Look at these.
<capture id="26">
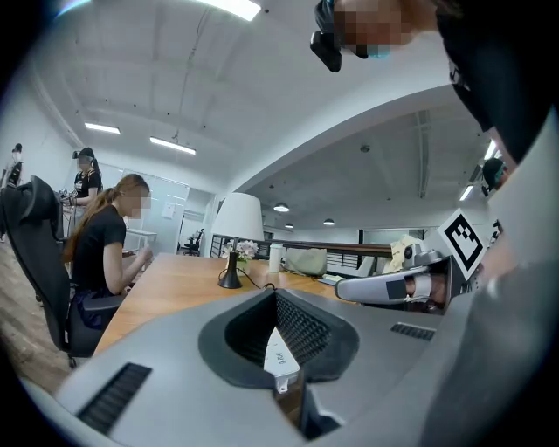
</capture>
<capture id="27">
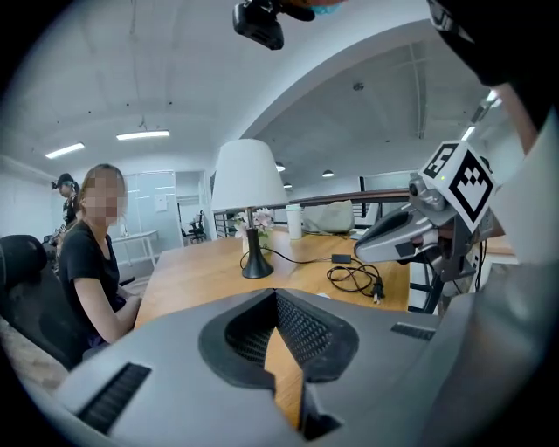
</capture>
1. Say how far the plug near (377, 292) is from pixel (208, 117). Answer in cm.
415.4
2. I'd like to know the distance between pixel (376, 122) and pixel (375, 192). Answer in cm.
351.6
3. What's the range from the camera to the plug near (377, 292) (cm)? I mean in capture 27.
20.5
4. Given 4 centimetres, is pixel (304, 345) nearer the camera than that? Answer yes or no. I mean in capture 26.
No.
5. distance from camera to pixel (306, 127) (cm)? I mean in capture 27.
300.4
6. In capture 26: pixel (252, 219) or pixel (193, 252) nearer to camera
pixel (252, 219)
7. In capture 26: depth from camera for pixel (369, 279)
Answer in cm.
11.5
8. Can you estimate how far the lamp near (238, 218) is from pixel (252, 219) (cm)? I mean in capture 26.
5.5
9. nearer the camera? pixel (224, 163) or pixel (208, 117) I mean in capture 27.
pixel (224, 163)
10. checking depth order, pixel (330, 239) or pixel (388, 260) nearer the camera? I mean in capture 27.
pixel (388, 260)
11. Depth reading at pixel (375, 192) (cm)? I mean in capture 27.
68.5
